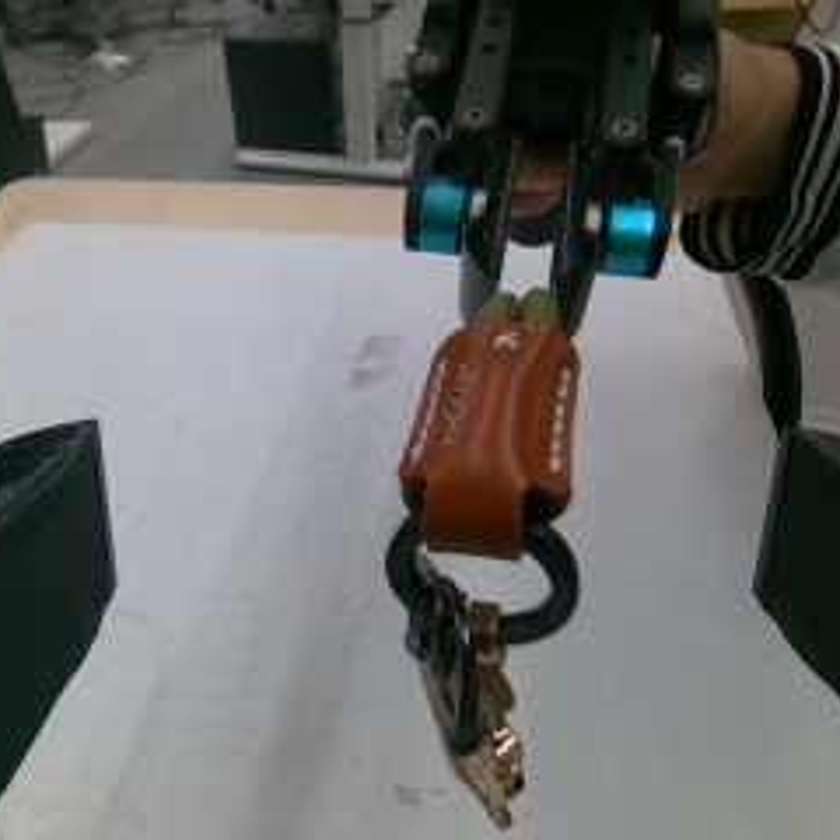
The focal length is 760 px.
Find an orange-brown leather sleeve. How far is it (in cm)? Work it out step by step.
Location: (491, 428)
Edge pixels: (415, 427), (572, 446)
Size in the image = √((572 − 415)² + (446 − 427)²) = 158 px
Real size ≈ 2.2 cm
Depth = focal length × real size ÷ size in the image = 760 × 2.2 ÷ 158 = 10.6 cm
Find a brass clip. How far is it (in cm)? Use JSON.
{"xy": [474, 712], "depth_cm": 10.7}
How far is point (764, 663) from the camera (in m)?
0.29
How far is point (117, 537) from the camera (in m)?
0.35
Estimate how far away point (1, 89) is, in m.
1.25
